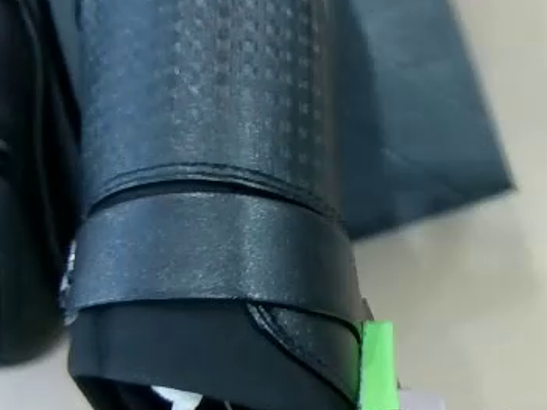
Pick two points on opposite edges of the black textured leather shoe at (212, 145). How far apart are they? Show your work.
Actual size ≈ 5.8 cm
Edge pixels: (83, 145), (334, 145)
Size in the image = 334 - 83 = 251 px
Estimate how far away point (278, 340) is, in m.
0.104
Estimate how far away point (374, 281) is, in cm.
35.1
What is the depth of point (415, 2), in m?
0.274
